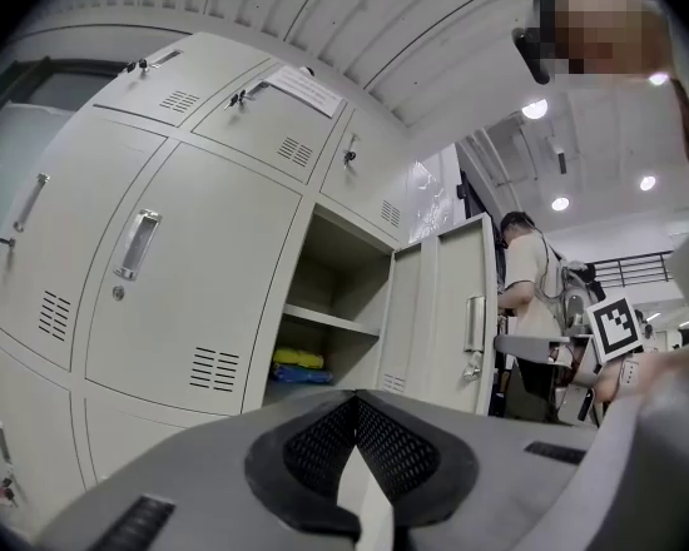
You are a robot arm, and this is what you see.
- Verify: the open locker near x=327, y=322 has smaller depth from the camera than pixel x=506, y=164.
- Yes
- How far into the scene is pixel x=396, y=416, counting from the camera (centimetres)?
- The range from the camera to pixel x=396, y=416 is 6.9 centimetres.
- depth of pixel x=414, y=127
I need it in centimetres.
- Relative to the camera, pixel x=414, y=127 sits at a depth of 135.2 centimetres.
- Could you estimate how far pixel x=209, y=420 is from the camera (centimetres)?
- Pixel x=209, y=420 appears at a camera distance of 21.0 centimetres.
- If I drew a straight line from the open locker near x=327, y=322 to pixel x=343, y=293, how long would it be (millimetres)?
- The open locker near x=327, y=322 and pixel x=343, y=293 are 328 millimetres apart.
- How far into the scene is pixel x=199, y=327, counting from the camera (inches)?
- The distance from the camera to pixel x=199, y=327 is 9.4 inches.
